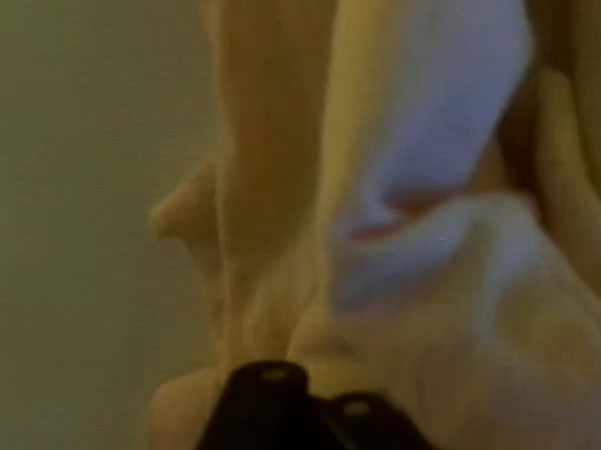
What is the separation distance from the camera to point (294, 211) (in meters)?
0.177

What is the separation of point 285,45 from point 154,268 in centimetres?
7.7

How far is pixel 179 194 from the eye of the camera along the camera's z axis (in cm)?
19.1

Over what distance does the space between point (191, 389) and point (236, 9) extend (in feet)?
0.326

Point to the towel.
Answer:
(477, 319)

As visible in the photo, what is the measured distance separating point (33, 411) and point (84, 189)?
72mm

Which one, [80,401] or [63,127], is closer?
[63,127]

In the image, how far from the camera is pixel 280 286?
180 mm

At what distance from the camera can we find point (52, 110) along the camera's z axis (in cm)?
20.5

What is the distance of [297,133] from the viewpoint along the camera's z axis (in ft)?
0.566

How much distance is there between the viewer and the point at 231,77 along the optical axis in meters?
0.172

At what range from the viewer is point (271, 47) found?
0.169m

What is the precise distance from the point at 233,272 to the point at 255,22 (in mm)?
59

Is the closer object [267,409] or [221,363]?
[267,409]

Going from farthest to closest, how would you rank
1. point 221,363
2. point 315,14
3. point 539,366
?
point 221,363 > point 315,14 > point 539,366

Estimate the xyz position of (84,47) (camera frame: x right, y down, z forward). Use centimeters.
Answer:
(-5.3, -4.4, 19.9)

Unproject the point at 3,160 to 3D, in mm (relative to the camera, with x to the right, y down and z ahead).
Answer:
(-77, -17, 212)

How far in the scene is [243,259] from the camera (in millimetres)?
184
